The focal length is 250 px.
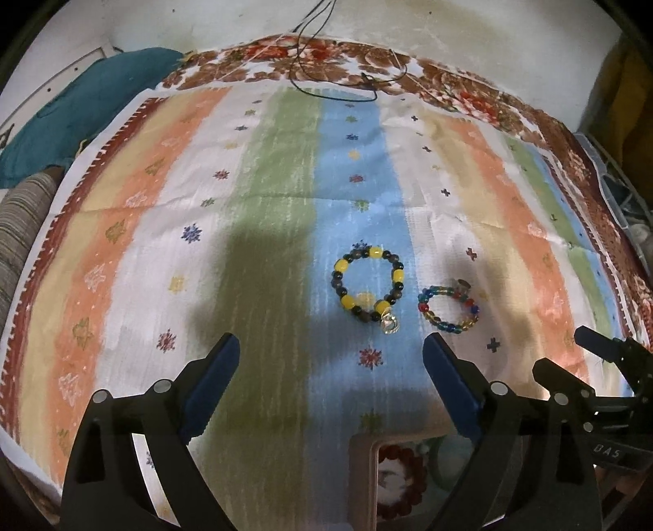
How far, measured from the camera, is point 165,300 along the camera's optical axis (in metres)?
0.204

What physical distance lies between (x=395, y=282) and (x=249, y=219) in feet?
0.562

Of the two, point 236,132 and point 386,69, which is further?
point 386,69

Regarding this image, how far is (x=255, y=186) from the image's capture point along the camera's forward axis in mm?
294

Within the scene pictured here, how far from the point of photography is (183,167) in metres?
0.301

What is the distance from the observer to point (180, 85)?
458 millimetres

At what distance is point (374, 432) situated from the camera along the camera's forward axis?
177mm

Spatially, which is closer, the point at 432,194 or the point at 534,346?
the point at 534,346

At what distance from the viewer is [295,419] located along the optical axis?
172mm

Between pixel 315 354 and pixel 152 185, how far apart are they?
319 mm

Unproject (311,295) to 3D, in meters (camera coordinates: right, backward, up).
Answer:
(-0.018, -0.232, -0.024)

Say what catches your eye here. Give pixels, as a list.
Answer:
- tin (361, 470)

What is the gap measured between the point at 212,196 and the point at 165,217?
0.066m

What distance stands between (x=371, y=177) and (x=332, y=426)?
301 mm

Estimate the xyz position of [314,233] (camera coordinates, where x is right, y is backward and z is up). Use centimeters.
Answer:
(-1.7, -26.8, 3.9)

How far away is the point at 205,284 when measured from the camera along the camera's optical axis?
21.9 cm

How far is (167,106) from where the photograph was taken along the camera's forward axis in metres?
0.403

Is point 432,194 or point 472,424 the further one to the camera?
point 432,194
